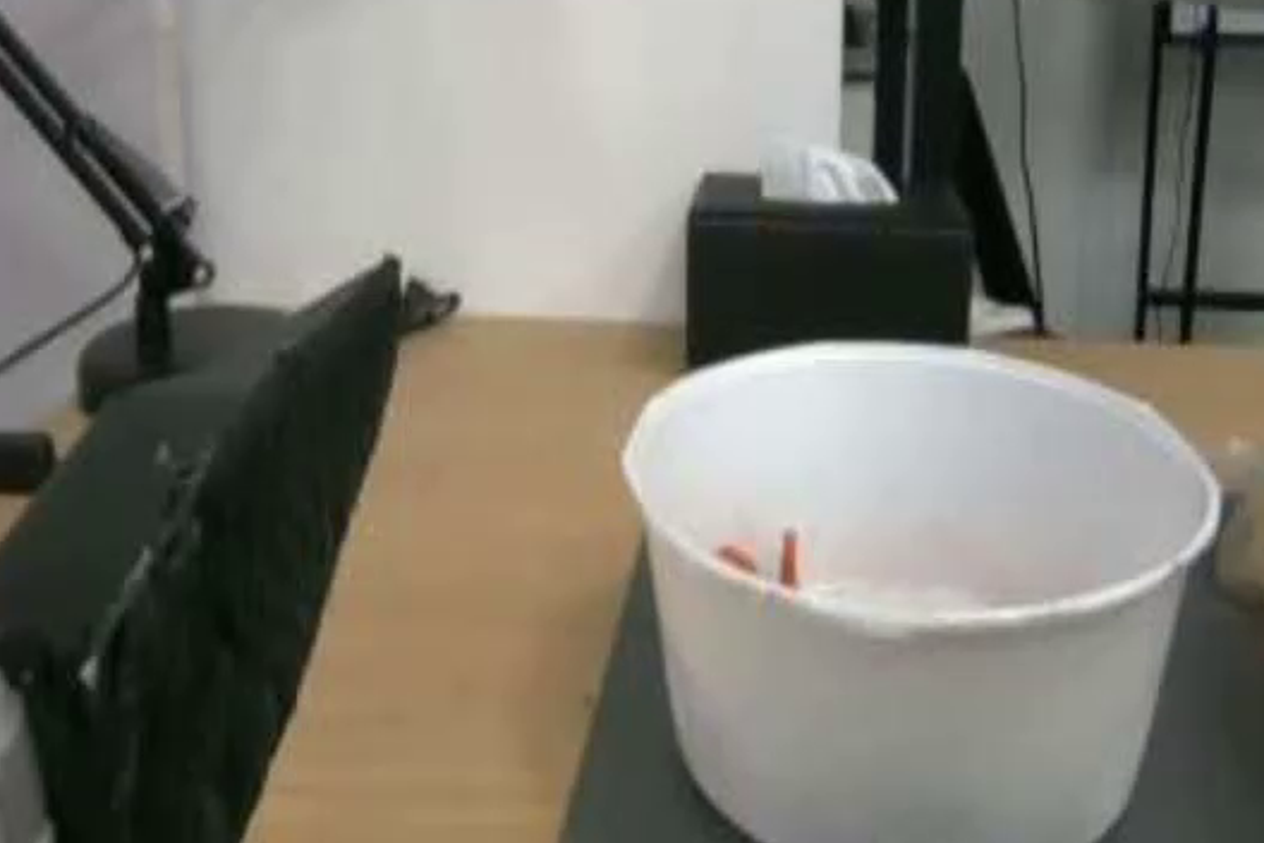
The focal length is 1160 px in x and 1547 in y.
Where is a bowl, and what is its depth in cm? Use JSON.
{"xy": [927, 621], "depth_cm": 36.5}
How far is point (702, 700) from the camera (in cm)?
41.8
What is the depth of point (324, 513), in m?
0.113
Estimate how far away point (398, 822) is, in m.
0.449
